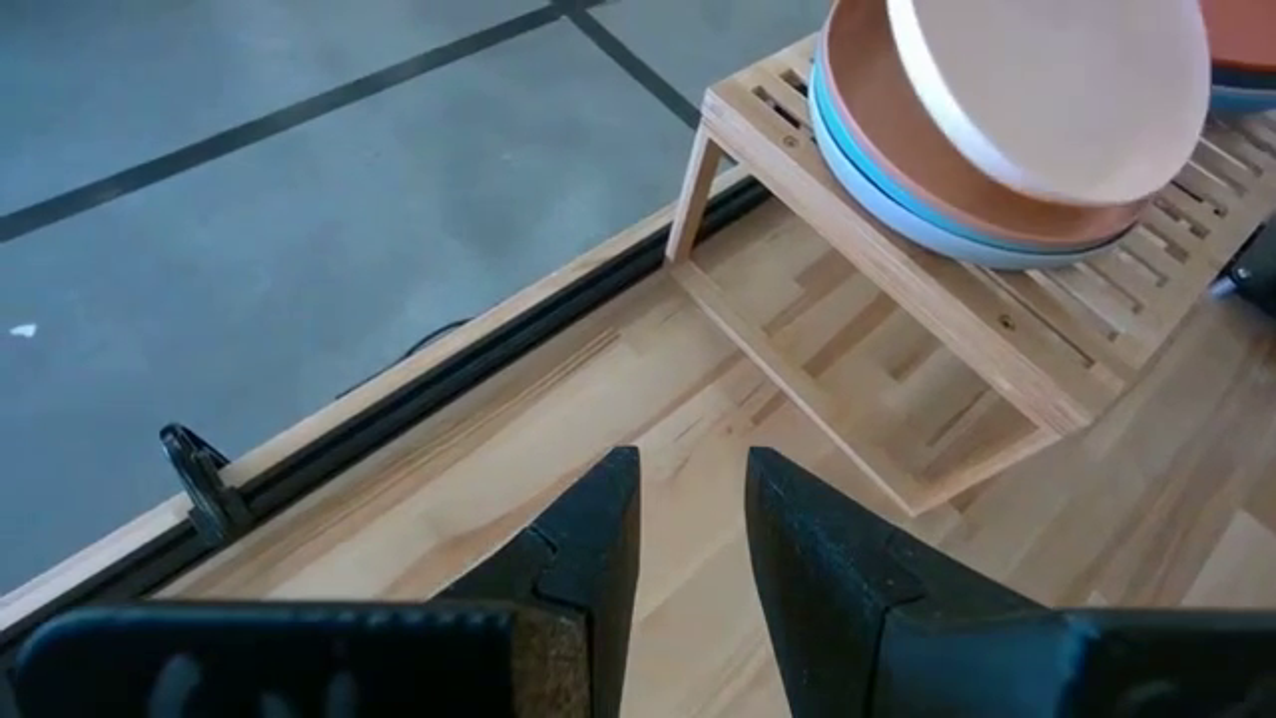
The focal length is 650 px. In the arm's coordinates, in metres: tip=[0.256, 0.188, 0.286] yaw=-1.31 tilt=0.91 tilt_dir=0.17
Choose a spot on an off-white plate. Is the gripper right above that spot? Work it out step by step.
Off-white plate: at (1061, 82)
Going straight down, the gripper lands at: (603, 677)
Offset right in the image ≈ 0.182 m
Offset up in the image ≈ 0.212 m
Image right, in the arm's axes = (cos(yaw), sin(yaw)) = (cos(-1.31), sin(-1.31)) = (0.258, -0.966)
Image up, in the arm's axes = (-sin(yaw), cos(yaw)) = (0.966, 0.258)
Move = offset right × image right + offset up × image up = 0.182 × (0.258, -0.966) + 0.212 × (0.966, 0.258) = (0.252, -0.121) m
Target = tip + move = (0.256, 0.188) + (0.252, -0.121) = (0.508, 0.067) m
Length of the move = √(0.252² + (-0.121)²) = 0.280 m
Lined up (within 0.02 m)? 0.280 ≥ 0.02, so no
